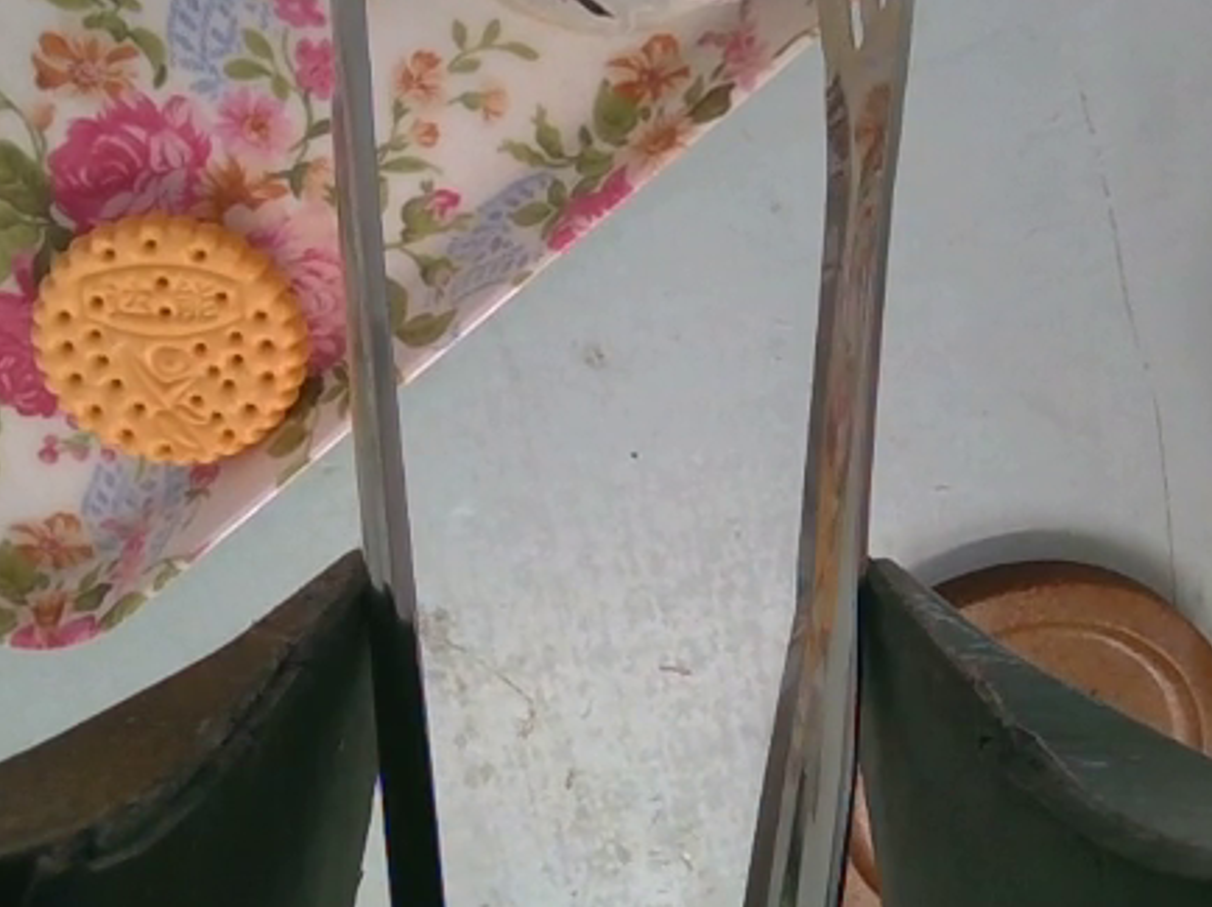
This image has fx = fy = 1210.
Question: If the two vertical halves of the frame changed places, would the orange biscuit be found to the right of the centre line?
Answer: yes

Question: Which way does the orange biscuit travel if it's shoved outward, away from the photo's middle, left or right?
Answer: left

